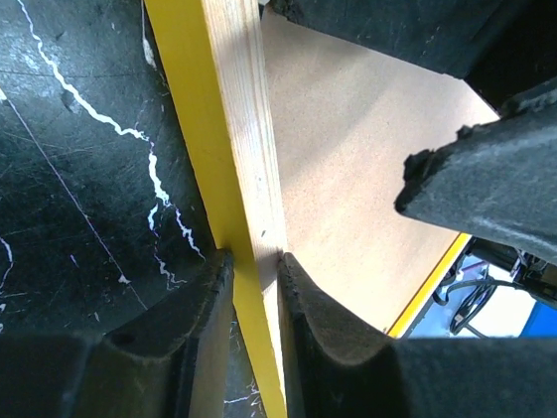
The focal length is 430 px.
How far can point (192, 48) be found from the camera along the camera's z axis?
9.1 centimetres

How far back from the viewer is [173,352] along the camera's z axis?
0.060m

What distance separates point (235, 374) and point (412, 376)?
0.189 m

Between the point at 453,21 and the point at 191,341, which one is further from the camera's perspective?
the point at 453,21

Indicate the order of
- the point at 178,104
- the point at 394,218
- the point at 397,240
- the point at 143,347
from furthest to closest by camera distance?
1. the point at 397,240
2. the point at 394,218
3. the point at 178,104
4. the point at 143,347

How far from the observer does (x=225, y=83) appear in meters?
0.096

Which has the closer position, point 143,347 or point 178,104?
point 143,347

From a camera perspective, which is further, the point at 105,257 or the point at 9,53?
the point at 105,257

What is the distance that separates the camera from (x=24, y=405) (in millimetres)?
29

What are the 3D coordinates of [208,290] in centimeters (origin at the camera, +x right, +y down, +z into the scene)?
(-1.7, 2.0, 10.3)

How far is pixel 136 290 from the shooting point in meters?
0.127

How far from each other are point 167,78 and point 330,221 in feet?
0.357

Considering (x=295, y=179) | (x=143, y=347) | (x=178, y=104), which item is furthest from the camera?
(x=295, y=179)

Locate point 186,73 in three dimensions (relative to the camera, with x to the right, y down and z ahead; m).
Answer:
(-0.021, -0.031, 0.098)

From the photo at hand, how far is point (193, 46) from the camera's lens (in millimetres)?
91

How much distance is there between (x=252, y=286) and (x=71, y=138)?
81mm

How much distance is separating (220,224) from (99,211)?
1.57 inches

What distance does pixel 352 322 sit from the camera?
85 mm

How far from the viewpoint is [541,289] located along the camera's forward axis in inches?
19.31

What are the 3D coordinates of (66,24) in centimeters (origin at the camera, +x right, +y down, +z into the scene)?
(-4.1, -3.6, 8.1)

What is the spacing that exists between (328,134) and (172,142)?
0.213 ft

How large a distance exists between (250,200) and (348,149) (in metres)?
0.069

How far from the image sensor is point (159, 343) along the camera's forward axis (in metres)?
0.070
